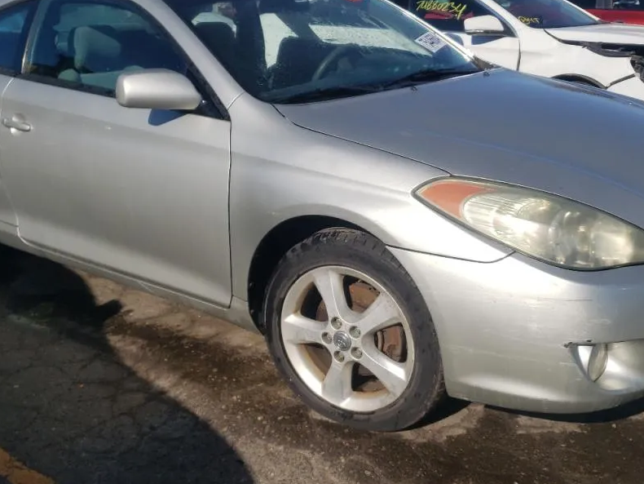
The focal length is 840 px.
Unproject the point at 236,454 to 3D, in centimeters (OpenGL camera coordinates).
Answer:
(-29, -72, -291)

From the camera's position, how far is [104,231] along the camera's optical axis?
3616 mm

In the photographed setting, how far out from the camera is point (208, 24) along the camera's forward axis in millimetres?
3461

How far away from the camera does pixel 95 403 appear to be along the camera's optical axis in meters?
3.30

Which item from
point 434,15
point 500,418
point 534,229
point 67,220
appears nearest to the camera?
point 534,229

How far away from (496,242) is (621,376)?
1.84ft

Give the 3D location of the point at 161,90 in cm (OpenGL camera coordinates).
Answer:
(-59, 56, -312)

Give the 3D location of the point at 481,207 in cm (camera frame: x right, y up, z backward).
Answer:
(49, 11, -260)

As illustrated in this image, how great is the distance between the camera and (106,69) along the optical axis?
12.1 feet

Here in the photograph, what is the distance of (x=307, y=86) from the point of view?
3.35 metres

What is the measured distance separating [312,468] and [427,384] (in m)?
0.48

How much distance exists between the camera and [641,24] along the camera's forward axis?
917 centimetres

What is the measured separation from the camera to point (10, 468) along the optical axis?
113 inches

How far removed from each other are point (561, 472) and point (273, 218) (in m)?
1.29

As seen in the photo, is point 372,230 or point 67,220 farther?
point 67,220

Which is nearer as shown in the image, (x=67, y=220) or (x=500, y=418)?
(x=500, y=418)

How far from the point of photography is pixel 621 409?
3.11 m

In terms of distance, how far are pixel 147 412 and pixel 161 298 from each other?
606 mm

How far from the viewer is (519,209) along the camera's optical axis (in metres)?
2.57

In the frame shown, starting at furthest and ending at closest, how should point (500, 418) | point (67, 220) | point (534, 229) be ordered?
point (67, 220), point (500, 418), point (534, 229)

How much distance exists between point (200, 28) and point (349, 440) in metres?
1.73

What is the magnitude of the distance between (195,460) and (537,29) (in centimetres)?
553

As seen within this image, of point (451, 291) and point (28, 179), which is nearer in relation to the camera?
point (451, 291)
